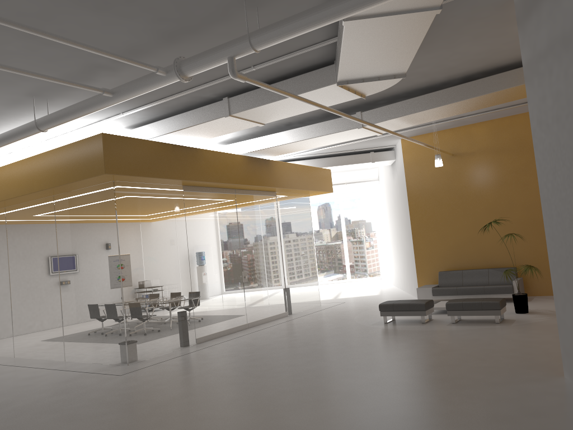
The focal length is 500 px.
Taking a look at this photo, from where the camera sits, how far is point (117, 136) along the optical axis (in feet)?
27.9

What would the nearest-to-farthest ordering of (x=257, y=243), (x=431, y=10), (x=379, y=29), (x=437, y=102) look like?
(x=431, y=10), (x=379, y=29), (x=437, y=102), (x=257, y=243)

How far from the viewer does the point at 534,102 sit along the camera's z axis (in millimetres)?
5694

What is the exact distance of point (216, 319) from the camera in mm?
10748

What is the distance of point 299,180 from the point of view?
13345 millimetres

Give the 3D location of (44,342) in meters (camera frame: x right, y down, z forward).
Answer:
(-4.93, 2.59, 10.11)

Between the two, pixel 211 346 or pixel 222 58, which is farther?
pixel 211 346

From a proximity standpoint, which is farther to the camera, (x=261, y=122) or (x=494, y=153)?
(x=494, y=153)

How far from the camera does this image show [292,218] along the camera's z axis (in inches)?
542

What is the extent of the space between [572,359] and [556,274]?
36.8 inches

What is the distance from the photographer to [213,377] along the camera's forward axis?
7253 mm

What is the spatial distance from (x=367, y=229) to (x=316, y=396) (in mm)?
16421

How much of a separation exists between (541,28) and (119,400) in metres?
6.77

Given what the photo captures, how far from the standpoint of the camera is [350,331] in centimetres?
985

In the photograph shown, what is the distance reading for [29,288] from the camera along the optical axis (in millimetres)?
10410

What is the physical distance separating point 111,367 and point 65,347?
5.13 feet

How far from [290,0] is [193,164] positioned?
5.04 metres

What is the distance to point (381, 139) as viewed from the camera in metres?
13.7

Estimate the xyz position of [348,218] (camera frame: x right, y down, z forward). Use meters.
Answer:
(2.76, 0.14, 21.98)

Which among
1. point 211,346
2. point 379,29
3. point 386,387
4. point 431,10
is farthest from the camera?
point 211,346

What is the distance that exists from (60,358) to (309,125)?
6898mm

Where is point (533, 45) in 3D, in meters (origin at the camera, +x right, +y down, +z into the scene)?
(2.77, -1.90, 5.56)
